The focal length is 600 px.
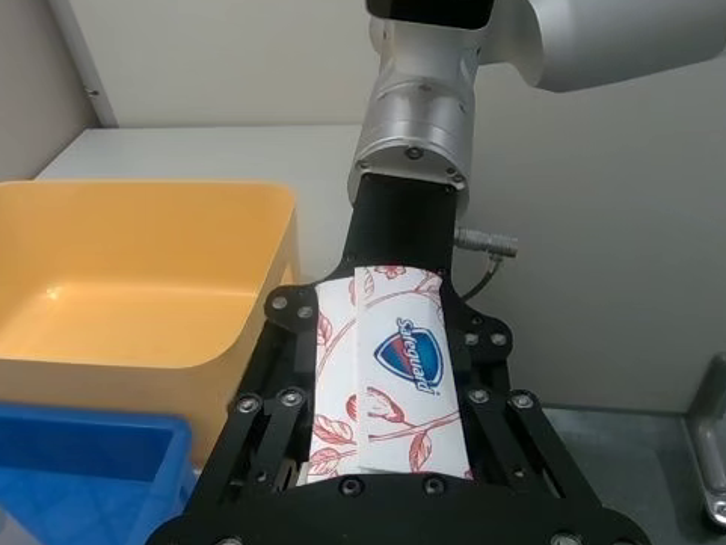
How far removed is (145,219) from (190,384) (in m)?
0.193

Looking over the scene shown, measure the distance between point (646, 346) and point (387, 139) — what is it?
37.10 inches

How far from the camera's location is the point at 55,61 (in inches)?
30.78

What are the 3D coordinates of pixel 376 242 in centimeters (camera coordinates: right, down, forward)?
(0.5, -1.2, 22.9)

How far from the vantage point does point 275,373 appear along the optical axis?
0.526ft

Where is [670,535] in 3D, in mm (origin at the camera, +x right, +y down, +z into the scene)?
(562, 479, 1078)

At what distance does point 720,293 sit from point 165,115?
89.9cm

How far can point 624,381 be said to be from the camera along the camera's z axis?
43.99 inches

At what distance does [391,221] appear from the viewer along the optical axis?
238 mm

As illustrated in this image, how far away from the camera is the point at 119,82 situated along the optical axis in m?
0.811

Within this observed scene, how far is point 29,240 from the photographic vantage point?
51.5cm

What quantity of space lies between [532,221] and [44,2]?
0.728 metres

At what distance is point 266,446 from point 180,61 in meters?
0.751

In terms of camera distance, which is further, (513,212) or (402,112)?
(513,212)

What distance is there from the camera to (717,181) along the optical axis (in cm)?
81.1

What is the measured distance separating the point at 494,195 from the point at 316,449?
776 mm

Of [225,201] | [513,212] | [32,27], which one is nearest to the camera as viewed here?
[225,201]

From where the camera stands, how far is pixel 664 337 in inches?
40.43

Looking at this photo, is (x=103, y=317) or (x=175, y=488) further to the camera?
(x=103, y=317)

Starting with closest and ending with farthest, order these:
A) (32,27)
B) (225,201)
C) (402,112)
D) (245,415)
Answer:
1. (245,415)
2. (402,112)
3. (225,201)
4. (32,27)

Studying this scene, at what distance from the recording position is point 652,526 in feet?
3.595

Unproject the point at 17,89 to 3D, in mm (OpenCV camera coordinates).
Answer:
(-422, -223, 715)
